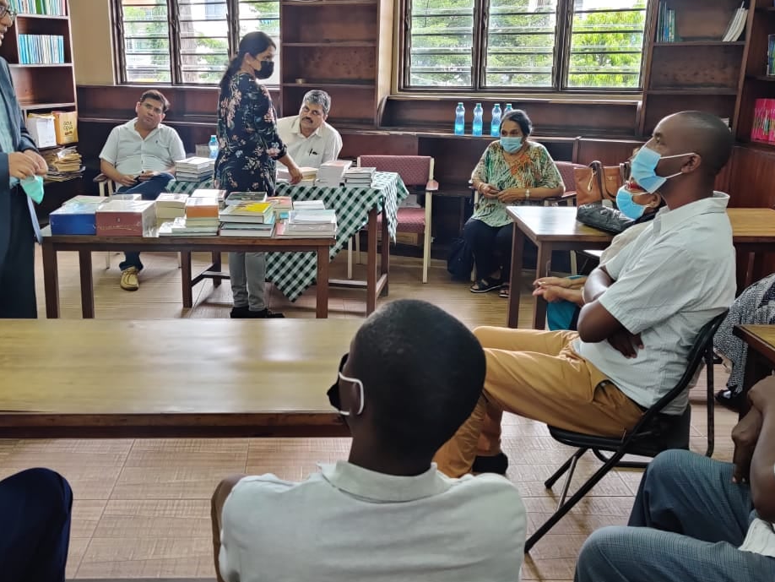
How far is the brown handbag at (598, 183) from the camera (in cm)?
356.6
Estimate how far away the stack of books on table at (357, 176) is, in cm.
435.9
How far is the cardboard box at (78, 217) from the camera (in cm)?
316.6
